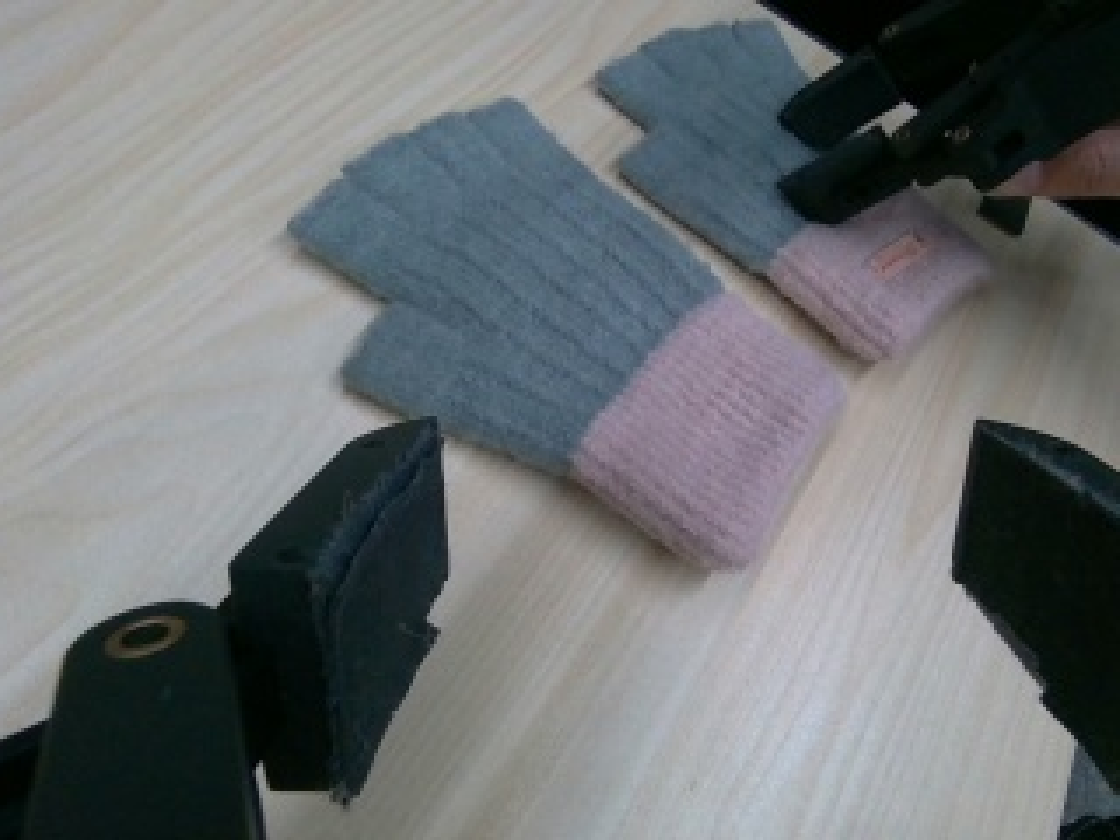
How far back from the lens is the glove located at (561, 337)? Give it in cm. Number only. 21.3
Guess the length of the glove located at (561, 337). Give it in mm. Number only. 159
